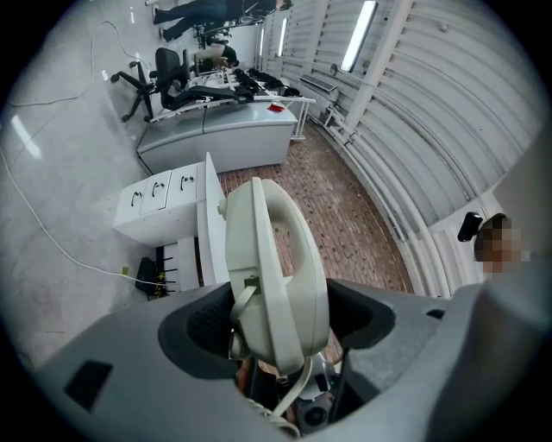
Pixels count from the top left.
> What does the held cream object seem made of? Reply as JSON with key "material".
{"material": "plastic"}
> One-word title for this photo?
Telephone
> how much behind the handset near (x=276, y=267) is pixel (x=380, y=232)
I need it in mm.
1219 millimetres
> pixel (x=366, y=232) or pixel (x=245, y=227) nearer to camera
pixel (x=245, y=227)
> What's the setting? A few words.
an indoor workspace with desks
